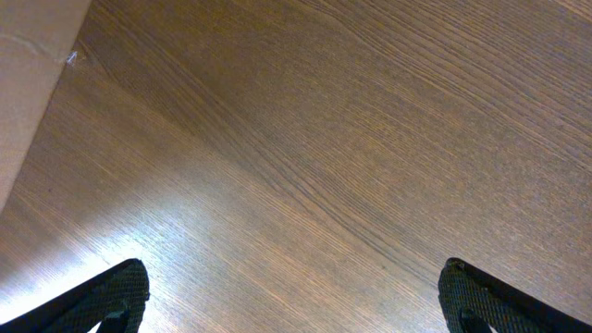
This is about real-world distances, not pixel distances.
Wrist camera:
From pixel (201, 24) to pixel (292, 267) it is 11 inches.
The estimated depth of pixel (141, 174) from the camera is 14 inches.
As the crow flies, pixel (260, 101) to pixel (277, 314) is 9 inches.
The depth at pixel (260, 101) is 12 inches.
Pixel (228, 18) sits 12 inches from the camera.
